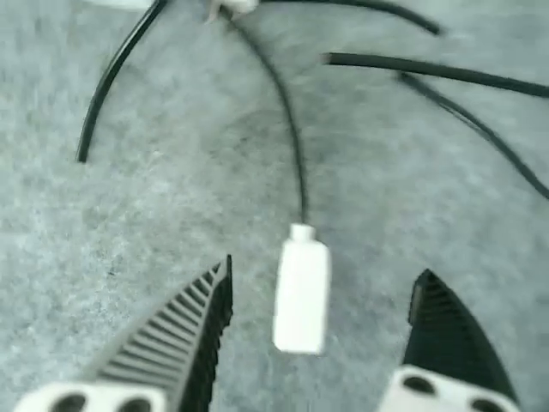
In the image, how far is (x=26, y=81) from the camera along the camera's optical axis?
6.90 inches

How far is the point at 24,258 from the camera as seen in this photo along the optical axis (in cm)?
18.3

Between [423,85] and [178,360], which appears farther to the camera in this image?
[423,85]

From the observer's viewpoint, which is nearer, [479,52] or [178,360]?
[178,360]

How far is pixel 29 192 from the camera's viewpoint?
18.0 centimetres

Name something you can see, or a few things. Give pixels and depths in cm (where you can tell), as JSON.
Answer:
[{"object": "grey bench", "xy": [103, 215], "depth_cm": 18.1}, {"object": "white socket", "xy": [303, 295]}]

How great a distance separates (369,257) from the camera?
7.14 inches

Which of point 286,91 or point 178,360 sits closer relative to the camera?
point 178,360

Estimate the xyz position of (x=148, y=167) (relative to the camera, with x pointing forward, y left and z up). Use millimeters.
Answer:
(179, 54, 16)

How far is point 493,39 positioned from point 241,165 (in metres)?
0.12

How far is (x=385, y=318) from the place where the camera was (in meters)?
0.18

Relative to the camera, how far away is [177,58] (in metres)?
0.17

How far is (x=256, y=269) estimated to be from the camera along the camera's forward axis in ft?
0.60

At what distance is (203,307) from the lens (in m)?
0.10

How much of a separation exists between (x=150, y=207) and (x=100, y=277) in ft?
0.13

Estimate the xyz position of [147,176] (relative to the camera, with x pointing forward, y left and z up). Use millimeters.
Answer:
(179, 54, 12)

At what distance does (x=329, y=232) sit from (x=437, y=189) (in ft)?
0.17

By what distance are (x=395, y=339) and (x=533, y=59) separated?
5.42 inches
